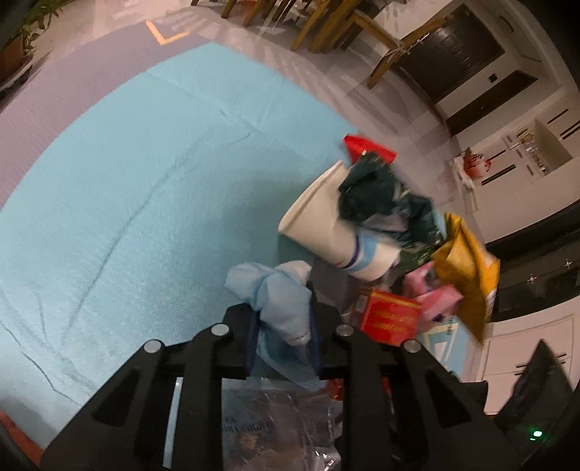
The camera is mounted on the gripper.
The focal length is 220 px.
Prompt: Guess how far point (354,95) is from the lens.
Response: That's 1056 millimetres.

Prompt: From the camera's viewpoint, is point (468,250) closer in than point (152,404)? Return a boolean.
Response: False

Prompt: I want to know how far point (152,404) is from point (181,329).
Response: Around 80 millimetres.

